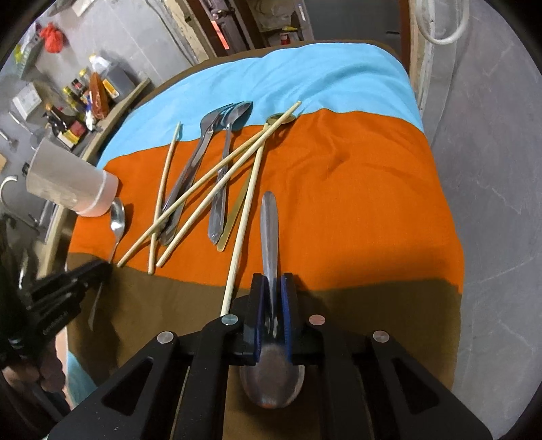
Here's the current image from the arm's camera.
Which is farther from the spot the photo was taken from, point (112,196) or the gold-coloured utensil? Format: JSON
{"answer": "point (112,196)"}

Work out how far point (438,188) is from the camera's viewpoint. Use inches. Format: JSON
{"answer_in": 4.8}

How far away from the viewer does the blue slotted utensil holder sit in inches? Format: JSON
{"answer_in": null}

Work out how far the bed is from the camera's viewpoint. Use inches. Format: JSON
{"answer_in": null}

